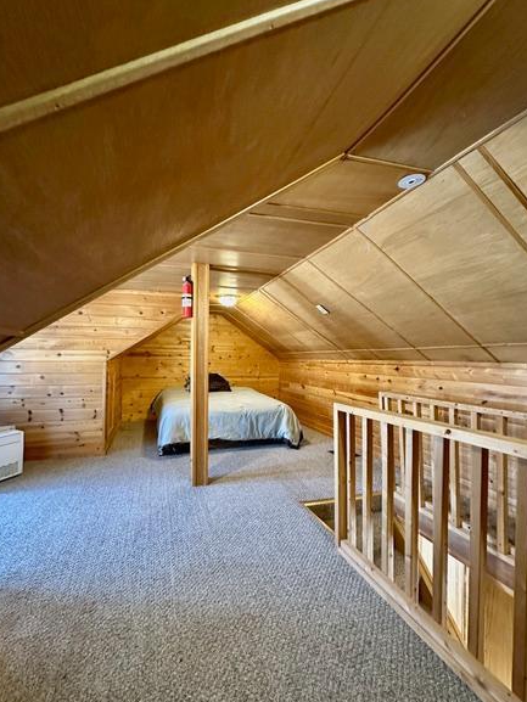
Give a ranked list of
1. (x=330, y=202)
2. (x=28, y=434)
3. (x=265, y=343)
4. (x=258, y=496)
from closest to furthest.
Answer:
(x=330, y=202) < (x=258, y=496) < (x=28, y=434) < (x=265, y=343)

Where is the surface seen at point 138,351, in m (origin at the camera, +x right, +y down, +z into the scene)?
(-2.09, 0.00, 5.72)

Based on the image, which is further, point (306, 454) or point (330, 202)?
point (306, 454)

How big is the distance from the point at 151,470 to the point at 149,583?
1717 mm

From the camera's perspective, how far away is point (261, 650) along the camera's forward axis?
1.24 metres

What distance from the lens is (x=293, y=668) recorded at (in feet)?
3.82

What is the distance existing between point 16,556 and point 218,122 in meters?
2.27

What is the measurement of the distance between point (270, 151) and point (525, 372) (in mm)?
2185

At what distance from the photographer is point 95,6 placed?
1.37 ft

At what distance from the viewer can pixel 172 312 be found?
3958mm

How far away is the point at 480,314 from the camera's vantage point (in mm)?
2181

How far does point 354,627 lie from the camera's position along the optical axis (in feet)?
4.42

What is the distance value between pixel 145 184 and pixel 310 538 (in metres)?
2.00

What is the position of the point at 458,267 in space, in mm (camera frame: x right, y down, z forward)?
(1100, -473, 1977)

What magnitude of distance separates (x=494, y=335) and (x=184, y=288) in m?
2.42

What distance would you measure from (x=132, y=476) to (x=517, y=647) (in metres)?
2.82

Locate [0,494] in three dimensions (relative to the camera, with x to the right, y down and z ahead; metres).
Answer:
(-2.03, 1.11, 2.60)

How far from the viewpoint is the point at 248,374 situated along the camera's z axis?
20.9 ft

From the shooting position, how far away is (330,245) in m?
2.54

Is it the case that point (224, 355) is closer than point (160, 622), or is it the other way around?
point (160, 622)

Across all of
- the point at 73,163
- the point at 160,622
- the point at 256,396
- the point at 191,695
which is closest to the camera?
the point at 73,163

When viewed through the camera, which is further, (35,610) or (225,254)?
(225,254)

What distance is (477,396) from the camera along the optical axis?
2585mm
